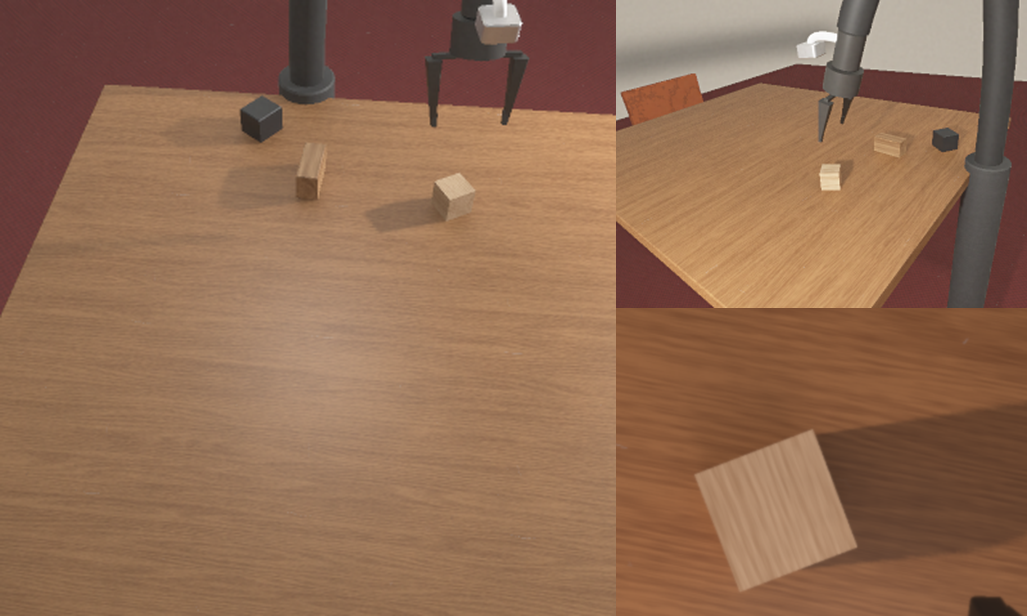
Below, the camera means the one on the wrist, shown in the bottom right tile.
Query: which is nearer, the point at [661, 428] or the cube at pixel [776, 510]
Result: cube at pixel [776, 510]
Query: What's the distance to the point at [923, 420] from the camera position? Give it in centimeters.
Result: 27.6
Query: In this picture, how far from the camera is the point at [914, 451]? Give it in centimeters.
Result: 27.6
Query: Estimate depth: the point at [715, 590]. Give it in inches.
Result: 10.5
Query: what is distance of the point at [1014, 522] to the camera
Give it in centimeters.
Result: 27.9
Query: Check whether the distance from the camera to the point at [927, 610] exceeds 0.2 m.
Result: yes
